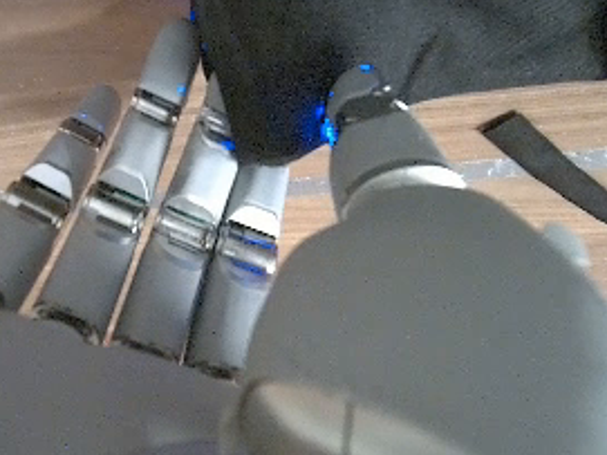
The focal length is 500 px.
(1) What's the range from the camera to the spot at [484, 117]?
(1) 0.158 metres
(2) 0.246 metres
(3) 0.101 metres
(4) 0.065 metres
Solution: 2
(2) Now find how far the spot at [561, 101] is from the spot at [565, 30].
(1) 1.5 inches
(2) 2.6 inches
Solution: 2
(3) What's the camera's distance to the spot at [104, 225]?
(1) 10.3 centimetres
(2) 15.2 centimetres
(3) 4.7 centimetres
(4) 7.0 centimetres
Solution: 1
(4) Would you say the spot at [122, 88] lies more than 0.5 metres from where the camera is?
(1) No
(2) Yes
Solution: 1
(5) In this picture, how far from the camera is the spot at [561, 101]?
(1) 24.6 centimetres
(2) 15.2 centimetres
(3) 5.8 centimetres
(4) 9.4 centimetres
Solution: 1
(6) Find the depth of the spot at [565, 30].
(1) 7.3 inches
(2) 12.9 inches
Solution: 1
